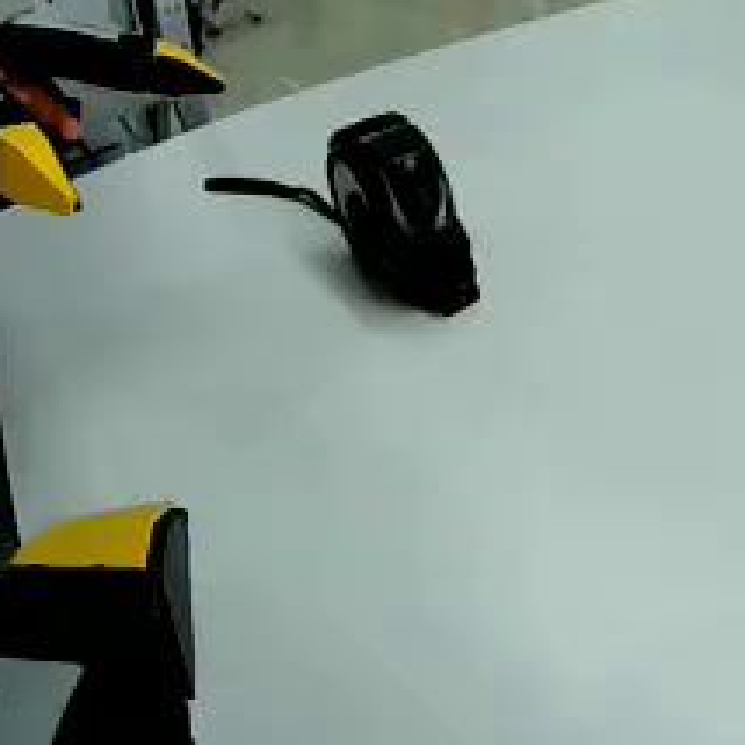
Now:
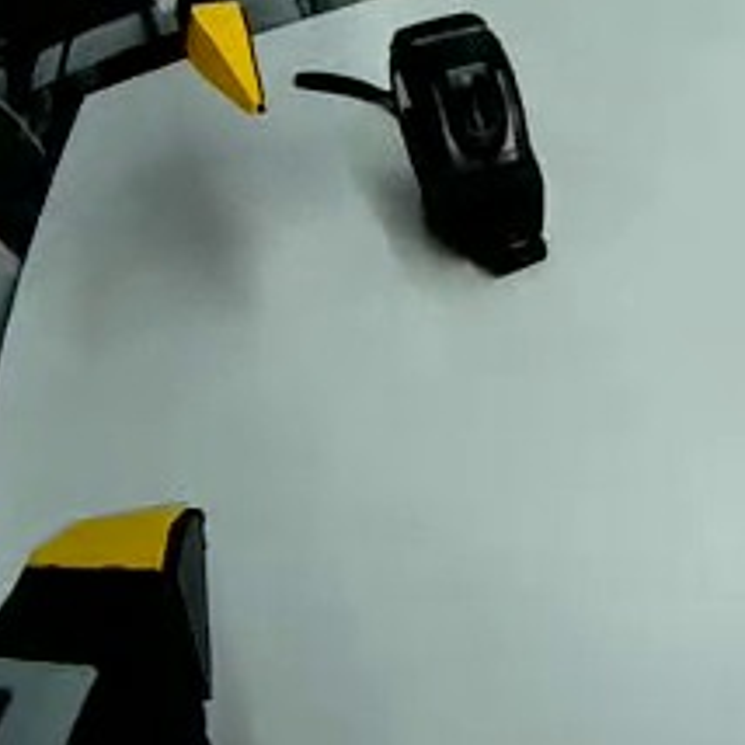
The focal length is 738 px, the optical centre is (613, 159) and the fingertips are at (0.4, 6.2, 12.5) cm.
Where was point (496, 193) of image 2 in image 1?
[437, 252]
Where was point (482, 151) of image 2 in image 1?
[423, 220]
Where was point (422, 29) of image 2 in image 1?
[362, 128]
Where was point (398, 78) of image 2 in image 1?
[342, 169]
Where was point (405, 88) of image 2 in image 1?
[352, 176]
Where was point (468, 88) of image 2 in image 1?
[412, 170]
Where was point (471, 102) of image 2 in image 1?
[416, 181]
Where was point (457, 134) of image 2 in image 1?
[406, 207]
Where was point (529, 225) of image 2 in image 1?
[467, 274]
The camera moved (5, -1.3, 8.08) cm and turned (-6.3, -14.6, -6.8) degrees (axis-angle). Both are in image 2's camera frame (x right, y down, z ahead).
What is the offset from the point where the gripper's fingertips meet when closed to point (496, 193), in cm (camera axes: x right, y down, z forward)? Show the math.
Same point in image 1: (437, 252)
Lens distortion: small
Without the rotation = (437, 252) rotated by (6.3, 14.6, 6.8) degrees = (624, 159)
Parallax in x = 624 - 496 = 128 px
Pixels from centre = 624 - 613 = 11 px
Depth = (focal length × move right - pixels from centre × move ahead) / parallax = (738 × 5 - 11 × 8.08) / 128 = (3690 - 88.88) / 128 = 3601.12 / 128 = 28.1 cm
Right of the camera = (x - centre x) × depth / focal length = (496 - 613) × 28.1 / 738 = -4.5 cm
Down from the camera = (y - centre y) × depth / focal length = (193 - 159) × 28.1 / 738 = 1.3 cm
Offset = (right, down, depth) - fingertips = (-4.5, 1.3, 28.1) - (0.4, 6.2, 12.5) = (-4.9, -4.9, 15.6) cm
Would the fingertips close on that exact spot? no
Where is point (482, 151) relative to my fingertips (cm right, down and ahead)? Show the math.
Same point in image 1: (423, 220)
Lens distortion: small
Without the rotation = (423, 220) rotated by (6.3, 14.6, 6.8) degrees = (614, 127)
Parallax in x = 614 - 482 = 132 px
Pixels from centre = 614 - 613 = 1 px
Depth = (focal length × move right - pixels from centre × move ahead) / parallax = (738 × 5 - 1 × 8.08) / 132 = (3690 - 8.08) / 132 = 3681.92 / 132 = 27.9 cm
Right of the camera = (x - centre x) × depth / focal length = (482 - 613) × 27.9 / 738 = -5.0 cm
Down from the camera = (y - centre y) × depth / focal length = (151 - 159) × 27.9 / 738 = -0.3 cm
Offset = (right, down, depth) - fingertips = (-5.0, -0.3, 27.9) - (0.4, 6.2, 12.5) = (-5.4, -6.5, 15.4) cm
Would the fingertips close on that exact spot? no
